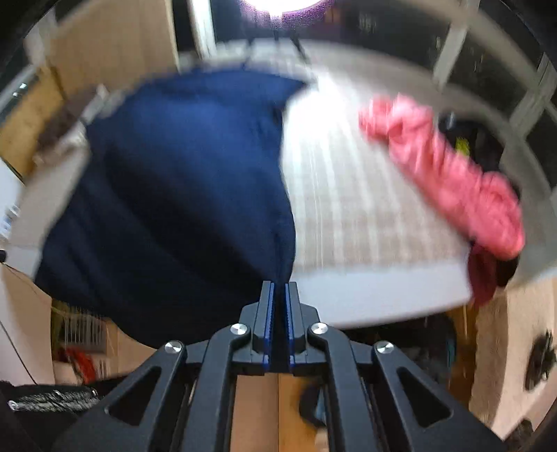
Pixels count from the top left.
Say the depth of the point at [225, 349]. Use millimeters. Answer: 68
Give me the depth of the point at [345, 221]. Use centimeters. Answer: 29.4
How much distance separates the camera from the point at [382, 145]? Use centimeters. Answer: 35.7
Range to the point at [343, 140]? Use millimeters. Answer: 359
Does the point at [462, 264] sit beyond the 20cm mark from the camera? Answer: Yes.
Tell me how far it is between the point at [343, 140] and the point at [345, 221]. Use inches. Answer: 6.6
